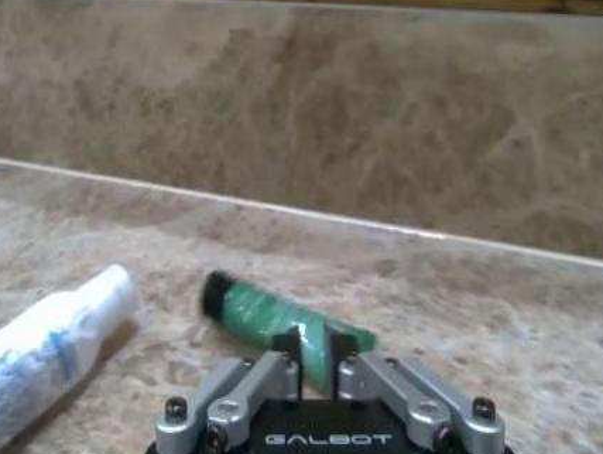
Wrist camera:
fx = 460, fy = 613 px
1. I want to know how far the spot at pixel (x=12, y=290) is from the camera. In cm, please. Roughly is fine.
32 centimetres.
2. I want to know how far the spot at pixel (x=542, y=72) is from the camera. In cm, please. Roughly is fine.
29 centimetres.
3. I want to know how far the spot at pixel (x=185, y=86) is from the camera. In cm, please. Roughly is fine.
36 centimetres.
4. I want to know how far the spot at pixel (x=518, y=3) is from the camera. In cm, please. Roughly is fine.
28 centimetres.
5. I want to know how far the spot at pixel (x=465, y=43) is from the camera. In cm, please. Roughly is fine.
29 centimetres.
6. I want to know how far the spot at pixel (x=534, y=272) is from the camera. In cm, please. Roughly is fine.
32 centimetres.
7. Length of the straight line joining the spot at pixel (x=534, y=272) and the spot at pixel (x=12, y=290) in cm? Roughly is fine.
36 centimetres.
